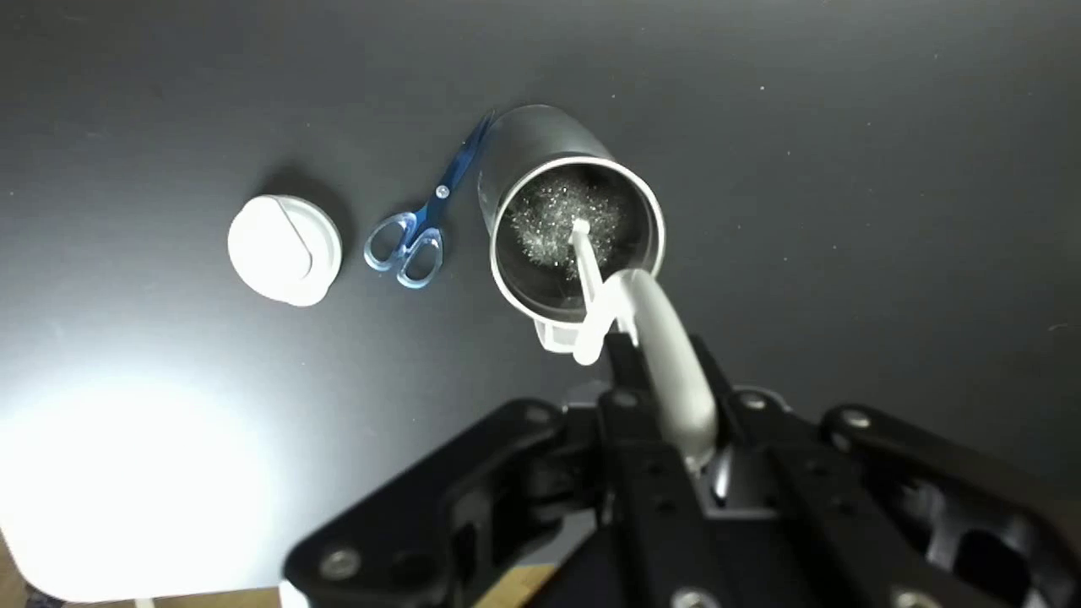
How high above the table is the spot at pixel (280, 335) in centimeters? 0.0 cm
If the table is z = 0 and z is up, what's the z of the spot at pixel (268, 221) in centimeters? 1.7 cm
